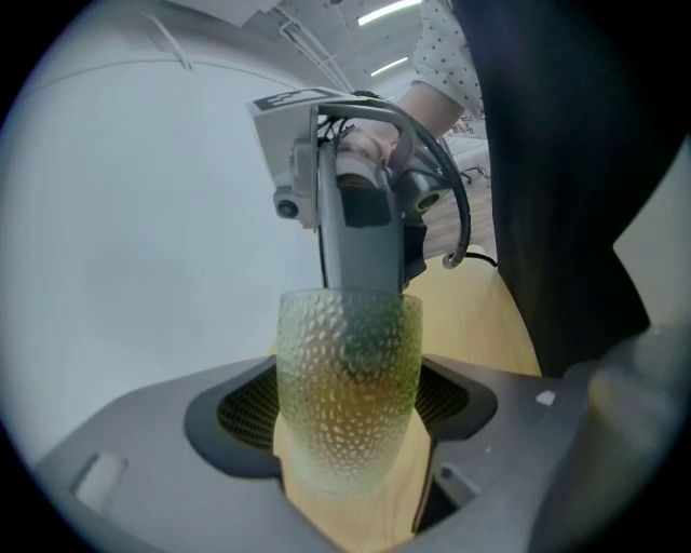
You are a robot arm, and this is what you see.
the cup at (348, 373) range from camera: 5.4cm
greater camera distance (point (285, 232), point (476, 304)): Point (285, 232)
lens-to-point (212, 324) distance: 33.9cm
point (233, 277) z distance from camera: 42.5cm
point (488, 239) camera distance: 121.3cm
